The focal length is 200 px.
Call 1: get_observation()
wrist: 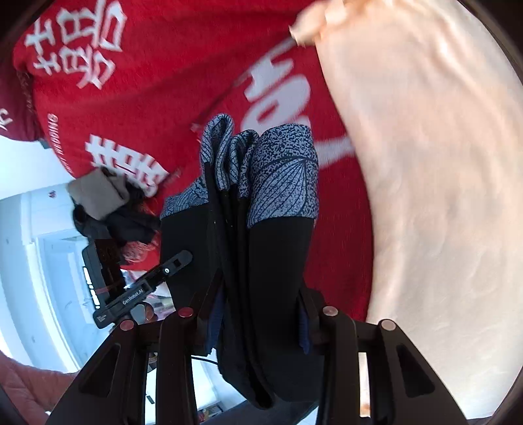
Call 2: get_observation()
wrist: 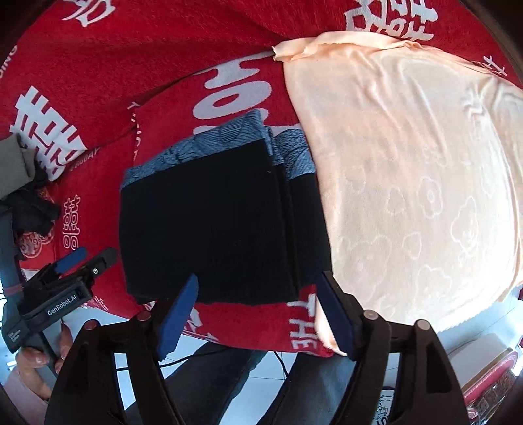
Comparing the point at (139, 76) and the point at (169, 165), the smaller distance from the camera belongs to the point at (169, 165).
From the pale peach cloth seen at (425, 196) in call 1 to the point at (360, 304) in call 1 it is 0.104 m.
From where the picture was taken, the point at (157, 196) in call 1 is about 0.778 m away.
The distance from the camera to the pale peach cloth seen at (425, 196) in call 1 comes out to 0.098 m.
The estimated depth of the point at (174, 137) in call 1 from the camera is 0.436 m.
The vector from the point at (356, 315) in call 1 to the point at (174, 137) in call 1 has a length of 0.500 m.
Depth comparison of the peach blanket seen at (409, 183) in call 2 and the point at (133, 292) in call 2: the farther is the point at (133, 292) in call 2.
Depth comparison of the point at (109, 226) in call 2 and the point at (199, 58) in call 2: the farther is the point at (109, 226) in call 2.
